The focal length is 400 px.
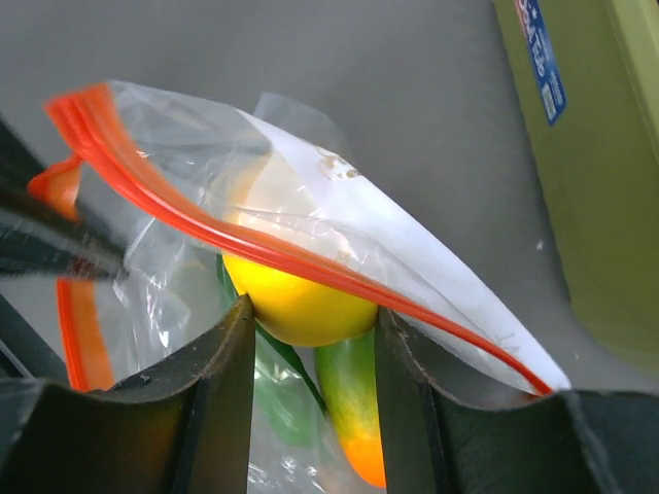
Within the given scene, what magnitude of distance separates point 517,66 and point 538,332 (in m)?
0.18

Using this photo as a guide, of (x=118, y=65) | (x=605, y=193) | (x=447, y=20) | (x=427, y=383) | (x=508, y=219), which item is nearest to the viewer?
(x=427, y=383)

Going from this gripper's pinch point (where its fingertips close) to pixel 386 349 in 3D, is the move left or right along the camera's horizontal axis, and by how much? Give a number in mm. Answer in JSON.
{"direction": "right", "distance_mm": 21}

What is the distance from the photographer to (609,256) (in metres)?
0.19

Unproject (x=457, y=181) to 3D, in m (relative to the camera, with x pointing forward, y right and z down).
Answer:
(0.299, 0.095, -0.051)

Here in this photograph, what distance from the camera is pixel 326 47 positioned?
0.33 meters

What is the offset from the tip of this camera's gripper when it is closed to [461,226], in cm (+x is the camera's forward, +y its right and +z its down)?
(14.4, 10.0, -3.7)

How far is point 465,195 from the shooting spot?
0.30 m

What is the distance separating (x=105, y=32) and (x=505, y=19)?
1.119 ft

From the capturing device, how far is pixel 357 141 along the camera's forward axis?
1.032 ft

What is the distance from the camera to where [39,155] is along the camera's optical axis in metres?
0.35

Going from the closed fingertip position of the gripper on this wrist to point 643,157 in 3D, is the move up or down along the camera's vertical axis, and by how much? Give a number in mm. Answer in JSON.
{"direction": "up", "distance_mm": 54}

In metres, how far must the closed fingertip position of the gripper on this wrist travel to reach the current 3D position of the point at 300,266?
0.04

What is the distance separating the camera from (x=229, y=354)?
93 millimetres

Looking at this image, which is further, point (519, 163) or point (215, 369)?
point (519, 163)

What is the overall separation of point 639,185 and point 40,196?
0.21m

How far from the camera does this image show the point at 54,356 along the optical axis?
32.6 cm

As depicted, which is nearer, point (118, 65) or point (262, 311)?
point (262, 311)

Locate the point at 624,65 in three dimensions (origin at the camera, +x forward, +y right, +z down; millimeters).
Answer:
(144, 107, -67)

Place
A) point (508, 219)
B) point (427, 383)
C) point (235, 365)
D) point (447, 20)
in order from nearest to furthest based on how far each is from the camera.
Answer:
point (427, 383)
point (235, 365)
point (508, 219)
point (447, 20)

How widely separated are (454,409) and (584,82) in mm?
183

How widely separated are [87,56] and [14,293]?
22.1 centimetres

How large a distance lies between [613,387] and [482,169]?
0.17 meters

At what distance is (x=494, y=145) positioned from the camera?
0.980ft

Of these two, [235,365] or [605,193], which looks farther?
[605,193]

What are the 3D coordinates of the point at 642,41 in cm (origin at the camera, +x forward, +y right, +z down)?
(13.4, 10.5, -7.0)

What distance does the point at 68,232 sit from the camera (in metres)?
0.13
